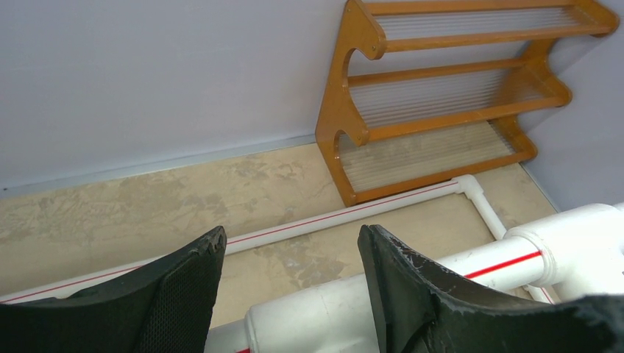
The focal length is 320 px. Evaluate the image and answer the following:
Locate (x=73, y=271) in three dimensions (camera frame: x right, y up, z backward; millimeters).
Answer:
(-378, -142, -485)

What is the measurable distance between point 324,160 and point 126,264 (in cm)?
39.5

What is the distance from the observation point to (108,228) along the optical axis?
52.7 cm

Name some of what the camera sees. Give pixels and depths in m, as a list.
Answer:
- raised white plastic pipe rail (500, 260): 0.156 m

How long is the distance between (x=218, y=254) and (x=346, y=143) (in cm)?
57.0

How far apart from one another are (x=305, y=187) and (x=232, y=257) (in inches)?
7.37

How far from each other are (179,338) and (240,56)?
44.5 cm

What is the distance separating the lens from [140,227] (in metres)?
0.54

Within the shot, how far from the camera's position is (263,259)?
0.53 metres

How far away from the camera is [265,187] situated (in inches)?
23.83

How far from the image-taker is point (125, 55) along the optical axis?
41.4cm

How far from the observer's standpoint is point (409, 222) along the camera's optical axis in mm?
605

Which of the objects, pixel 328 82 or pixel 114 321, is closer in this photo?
pixel 114 321

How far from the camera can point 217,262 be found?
0.437 ft

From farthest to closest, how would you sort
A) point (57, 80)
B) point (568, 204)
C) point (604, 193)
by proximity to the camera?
point (568, 204), point (604, 193), point (57, 80)

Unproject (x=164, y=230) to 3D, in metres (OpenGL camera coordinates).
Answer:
(-0.260, -0.087, -0.538)

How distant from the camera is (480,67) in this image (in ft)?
2.17
